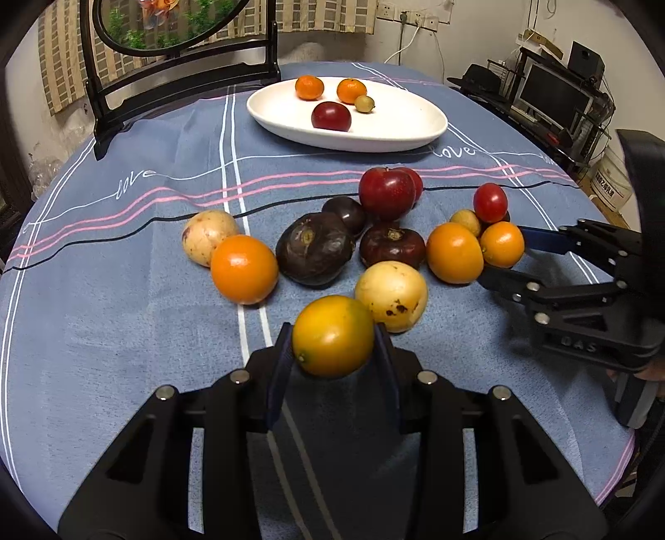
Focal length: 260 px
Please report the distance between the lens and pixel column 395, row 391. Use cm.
7.2 centimetres.
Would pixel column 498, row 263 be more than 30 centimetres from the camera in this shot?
no
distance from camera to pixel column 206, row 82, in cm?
Estimated at 33.1 centimetres.
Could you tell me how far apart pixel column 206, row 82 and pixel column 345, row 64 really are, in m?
It comes to 0.347 metres.
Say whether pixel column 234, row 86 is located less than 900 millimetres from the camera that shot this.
yes
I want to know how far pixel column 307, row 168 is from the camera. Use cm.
Roughly 22.3 centimetres from the viewpoint.
